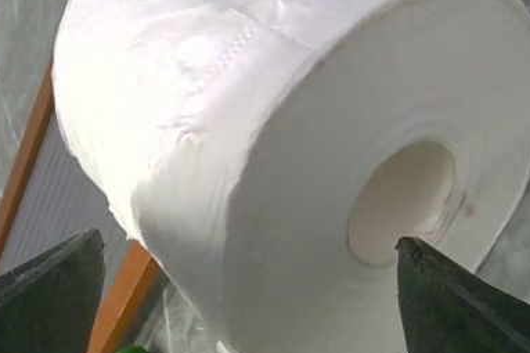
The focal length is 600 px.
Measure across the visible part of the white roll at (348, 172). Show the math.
True size ≈ 13.8 cm
Edge pixels: (54, 92), (510, 217)
Apparent size = √((510 − 54)² + (217 − 92)²) = 473 px
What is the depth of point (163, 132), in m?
0.123
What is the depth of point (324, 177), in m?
0.124
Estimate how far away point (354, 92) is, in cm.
11.8
